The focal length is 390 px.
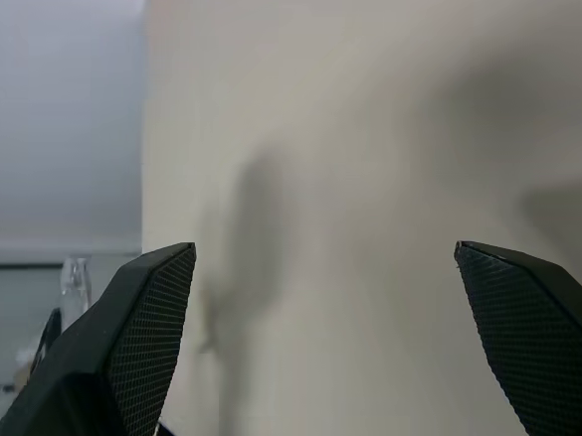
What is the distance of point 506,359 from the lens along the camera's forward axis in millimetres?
81

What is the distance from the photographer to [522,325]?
0.08 meters

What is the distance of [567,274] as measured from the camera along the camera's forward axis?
76 millimetres

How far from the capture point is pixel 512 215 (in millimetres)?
127

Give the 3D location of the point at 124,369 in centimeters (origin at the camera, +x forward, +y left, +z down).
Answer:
(6.0, 2.6, 2.4)

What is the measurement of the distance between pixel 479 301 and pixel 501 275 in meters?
0.01

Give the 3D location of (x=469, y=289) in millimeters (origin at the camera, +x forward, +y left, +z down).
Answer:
(99, -44, 18)

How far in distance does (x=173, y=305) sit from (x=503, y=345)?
7.0 cm

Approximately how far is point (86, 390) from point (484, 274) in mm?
83

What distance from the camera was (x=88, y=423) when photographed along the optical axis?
5.6cm

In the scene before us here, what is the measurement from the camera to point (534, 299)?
0.07 m

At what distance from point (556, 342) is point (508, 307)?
13 mm

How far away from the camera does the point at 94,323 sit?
0.200ft

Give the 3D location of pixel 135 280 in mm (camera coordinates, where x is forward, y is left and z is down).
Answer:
(70, 28, 12)

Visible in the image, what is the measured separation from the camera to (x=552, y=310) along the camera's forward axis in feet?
0.23

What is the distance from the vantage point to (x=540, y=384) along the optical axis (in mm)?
72
